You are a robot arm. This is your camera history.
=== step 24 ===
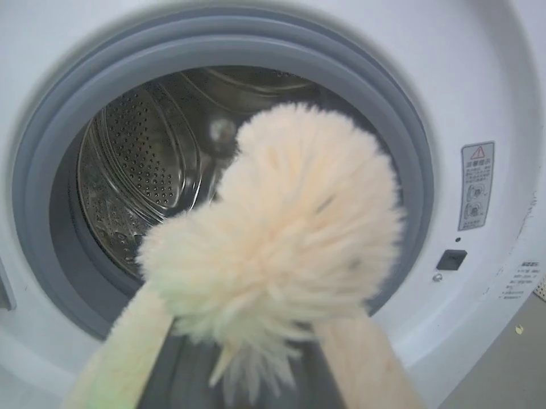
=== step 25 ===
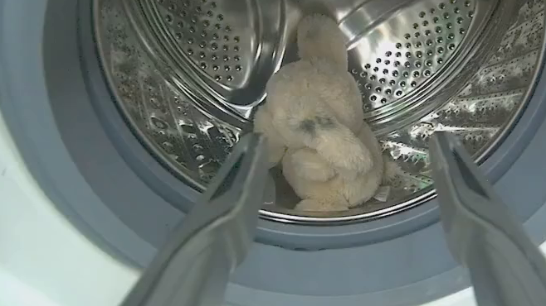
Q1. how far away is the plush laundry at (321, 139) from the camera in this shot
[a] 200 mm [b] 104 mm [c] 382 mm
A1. c

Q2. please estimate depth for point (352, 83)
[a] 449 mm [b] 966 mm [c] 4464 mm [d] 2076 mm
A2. a

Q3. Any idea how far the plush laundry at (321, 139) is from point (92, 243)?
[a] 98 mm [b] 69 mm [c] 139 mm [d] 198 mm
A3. d

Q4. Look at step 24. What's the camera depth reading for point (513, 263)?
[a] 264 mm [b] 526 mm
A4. a

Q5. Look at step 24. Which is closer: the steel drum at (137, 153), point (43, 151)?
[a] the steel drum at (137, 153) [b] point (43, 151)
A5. b

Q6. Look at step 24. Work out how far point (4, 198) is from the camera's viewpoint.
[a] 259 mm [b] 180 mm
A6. b

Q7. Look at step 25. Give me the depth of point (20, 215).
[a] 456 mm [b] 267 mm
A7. b

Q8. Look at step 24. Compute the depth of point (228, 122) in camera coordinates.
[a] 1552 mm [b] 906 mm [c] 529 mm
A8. c

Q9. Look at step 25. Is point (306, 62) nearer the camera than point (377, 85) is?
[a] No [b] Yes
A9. b

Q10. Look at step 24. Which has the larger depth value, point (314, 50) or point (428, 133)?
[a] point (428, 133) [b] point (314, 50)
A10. a

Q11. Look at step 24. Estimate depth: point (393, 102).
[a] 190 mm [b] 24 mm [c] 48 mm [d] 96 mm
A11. a

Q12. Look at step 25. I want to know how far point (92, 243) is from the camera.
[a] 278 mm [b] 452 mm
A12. a

